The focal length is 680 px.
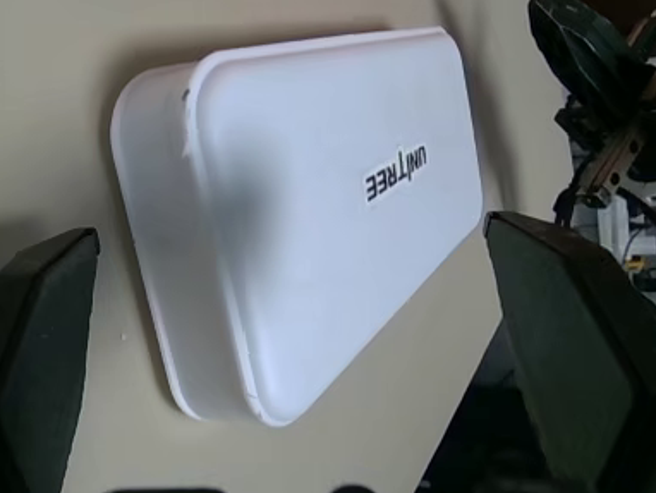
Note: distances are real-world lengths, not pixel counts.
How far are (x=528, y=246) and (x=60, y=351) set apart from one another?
0.236 ft

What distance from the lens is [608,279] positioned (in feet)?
0.310

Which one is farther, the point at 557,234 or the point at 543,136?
the point at 543,136

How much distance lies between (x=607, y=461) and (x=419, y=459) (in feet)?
0.818

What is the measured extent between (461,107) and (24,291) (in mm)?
233

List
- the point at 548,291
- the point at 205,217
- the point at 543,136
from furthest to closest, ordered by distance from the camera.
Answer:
the point at 543,136
the point at 205,217
the point at 548,291

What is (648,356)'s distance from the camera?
0.082 metres

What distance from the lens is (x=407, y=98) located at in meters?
0.235

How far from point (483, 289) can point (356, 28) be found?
0.207 metres

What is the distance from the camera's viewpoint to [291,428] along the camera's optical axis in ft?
0.720

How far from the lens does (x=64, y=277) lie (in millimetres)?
101

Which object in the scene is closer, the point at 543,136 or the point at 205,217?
the point at 205,217

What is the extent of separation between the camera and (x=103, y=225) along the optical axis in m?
0.147

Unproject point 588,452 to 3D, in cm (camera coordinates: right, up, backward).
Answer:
(3.2, -2.5, -8.9)

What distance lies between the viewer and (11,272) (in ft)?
0.307

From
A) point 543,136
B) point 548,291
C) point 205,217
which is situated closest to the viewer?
point 548,291

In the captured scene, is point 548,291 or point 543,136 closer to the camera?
point 548,291

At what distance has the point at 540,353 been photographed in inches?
4.09

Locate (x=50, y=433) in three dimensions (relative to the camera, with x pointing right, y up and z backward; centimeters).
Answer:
(-3.8, -2.6, -9.1)

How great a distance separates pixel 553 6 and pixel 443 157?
0.503ft

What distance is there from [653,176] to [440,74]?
0.604ft

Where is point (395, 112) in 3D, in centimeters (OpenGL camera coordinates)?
(2.2, 4.4, -22.5)

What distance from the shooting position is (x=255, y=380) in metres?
0.150
